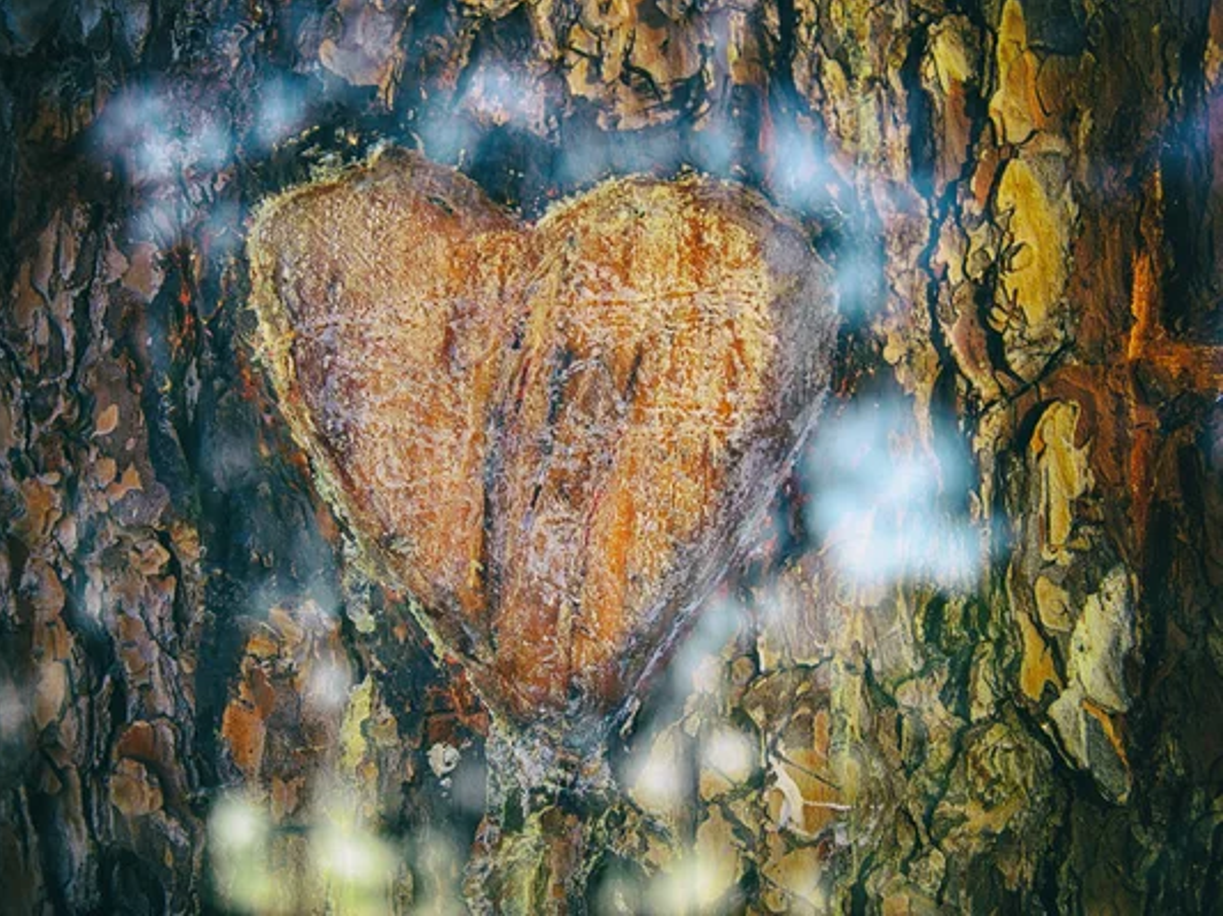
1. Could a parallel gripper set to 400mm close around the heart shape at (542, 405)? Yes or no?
yes
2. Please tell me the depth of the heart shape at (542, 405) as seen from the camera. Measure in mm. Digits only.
465
